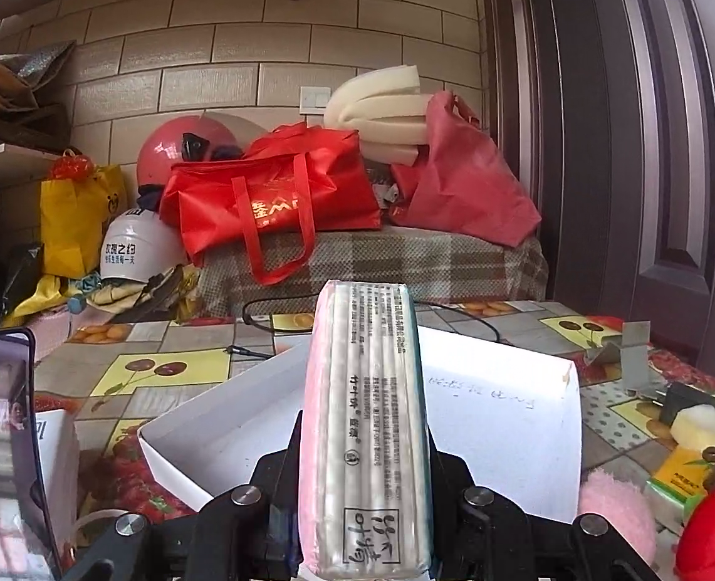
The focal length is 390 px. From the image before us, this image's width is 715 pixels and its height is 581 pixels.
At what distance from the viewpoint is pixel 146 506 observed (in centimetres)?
19.3

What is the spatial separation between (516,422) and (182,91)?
3.509ft

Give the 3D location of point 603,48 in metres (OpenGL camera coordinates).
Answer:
(0.656, 0.682, -0.736)

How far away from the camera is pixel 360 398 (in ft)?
0.252

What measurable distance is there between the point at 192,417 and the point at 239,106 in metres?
0.924

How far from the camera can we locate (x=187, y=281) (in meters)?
0.727

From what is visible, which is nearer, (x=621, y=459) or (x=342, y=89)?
(x=621, y=459)

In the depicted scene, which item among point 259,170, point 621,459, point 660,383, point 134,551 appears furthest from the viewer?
point 259,170

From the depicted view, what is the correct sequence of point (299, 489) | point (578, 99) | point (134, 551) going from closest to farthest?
point (134, 551), point (299, 489), point (578, 99)

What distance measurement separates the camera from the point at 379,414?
74 millimetres

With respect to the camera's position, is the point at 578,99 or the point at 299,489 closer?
the point at 299,489

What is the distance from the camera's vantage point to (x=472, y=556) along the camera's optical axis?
59 mm

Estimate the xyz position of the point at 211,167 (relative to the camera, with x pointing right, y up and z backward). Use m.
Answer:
(-0.270, 0.235, -0.662)

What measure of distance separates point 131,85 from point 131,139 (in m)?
0.165

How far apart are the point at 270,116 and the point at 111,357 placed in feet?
2.533

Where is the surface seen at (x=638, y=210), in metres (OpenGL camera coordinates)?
(0.667, 0.213, -0.734)

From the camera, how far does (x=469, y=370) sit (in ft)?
1.290

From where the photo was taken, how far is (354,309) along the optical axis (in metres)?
0.092

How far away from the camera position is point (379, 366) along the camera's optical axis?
0.082m

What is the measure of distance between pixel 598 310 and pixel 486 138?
1.707 feet

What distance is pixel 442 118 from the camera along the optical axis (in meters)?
0.712

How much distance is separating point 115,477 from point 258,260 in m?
0.487

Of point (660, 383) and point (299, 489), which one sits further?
point (660, 383)
